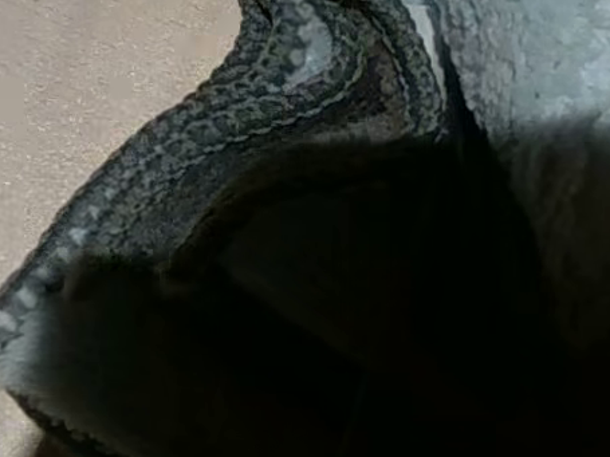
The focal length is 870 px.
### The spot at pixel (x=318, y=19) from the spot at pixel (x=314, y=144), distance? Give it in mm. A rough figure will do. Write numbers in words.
Eighteen millimetres

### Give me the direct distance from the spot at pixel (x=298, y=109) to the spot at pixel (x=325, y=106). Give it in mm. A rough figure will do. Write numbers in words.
Four millimetres

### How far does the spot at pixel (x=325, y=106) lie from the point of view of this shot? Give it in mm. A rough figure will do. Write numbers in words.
One hundred twenty-three millimetres

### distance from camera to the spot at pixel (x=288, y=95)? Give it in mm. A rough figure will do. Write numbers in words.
One hundred twenty-four millimetres

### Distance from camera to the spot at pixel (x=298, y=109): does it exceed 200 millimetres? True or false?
False

